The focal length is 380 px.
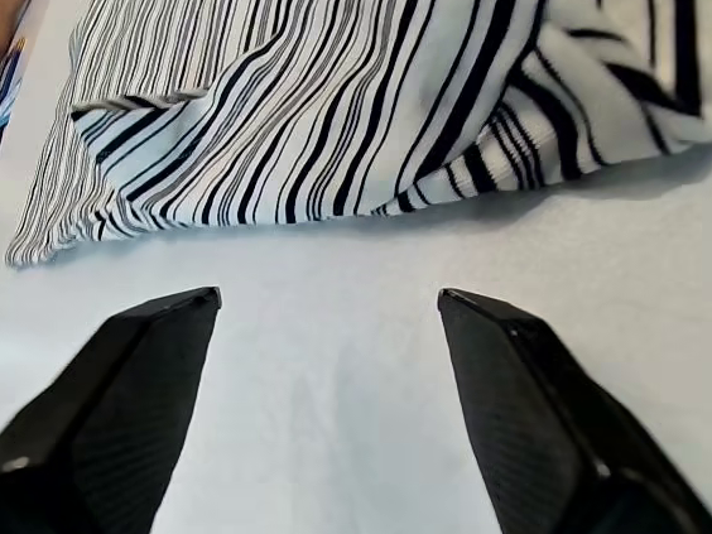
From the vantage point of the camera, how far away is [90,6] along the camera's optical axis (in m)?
0.412

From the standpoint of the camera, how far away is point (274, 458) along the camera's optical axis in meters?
0.140

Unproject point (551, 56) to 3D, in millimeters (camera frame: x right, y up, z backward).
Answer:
(50, 54, -103)

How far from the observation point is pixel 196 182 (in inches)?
7.62

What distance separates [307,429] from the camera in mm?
137

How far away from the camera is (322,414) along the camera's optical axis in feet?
0.443

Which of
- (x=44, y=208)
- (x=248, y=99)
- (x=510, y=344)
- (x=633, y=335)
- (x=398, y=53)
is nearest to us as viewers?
(x=510, y=344)

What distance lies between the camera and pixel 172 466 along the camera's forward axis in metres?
0.074

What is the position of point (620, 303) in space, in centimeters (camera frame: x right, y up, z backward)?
(6.8, -1.0, -10.2)

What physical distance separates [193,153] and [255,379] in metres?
0.124

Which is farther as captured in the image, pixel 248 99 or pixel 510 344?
pixel 248 99

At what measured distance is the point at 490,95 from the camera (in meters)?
0.114

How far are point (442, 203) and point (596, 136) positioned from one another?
4.6 cm

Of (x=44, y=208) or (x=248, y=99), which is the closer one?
(x=248, y=99)

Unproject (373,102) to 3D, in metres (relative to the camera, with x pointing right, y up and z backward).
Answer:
(0.006, 0.060, -0.143)

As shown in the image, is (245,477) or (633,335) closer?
(633,335)

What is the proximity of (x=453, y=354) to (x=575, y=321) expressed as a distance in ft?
0.124

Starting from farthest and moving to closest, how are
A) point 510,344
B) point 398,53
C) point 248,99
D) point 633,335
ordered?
point 248,99 → point 398,53 → point 633,335 → point 510,344

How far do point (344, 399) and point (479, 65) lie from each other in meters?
0.113

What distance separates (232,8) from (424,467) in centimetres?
25.5

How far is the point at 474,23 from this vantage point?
0.113 metres

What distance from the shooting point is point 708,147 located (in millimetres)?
100

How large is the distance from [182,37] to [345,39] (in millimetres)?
153
